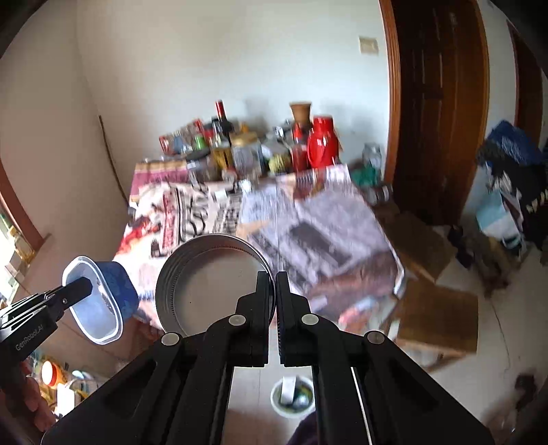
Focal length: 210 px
Q: Say which is nearer to the lens: the spot at pixel column 410, row 150 or the spot at pixel column 162, row 380.
A: the spot at pixel column 162, row 380
Q: Which object has the greater depth, the spot at pixel column 378, row 262 or the spot at pixel column 195, row 185?
A: the spot at pixel column 195, row 185
Q: Please report the distance between the lens and the spot at pixel column 375, row 339. Roughly is fine.
A: 63mm
